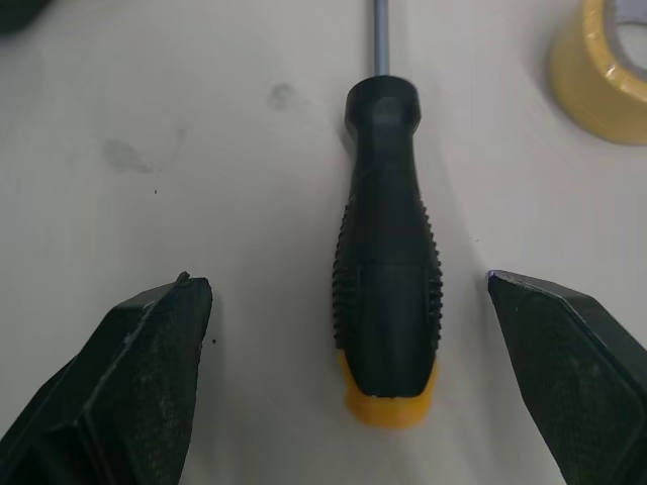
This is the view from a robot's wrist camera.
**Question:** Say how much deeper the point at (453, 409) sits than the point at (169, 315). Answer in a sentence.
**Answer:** The point at (453, 409) sits 25 millimeters further back.

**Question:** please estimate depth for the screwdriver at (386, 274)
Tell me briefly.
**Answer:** 85 millimeters, roughly.

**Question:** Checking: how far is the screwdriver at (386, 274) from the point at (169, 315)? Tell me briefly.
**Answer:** roughly 44 millimeters

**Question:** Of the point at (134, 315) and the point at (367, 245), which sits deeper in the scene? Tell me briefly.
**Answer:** the point at (367, 245)

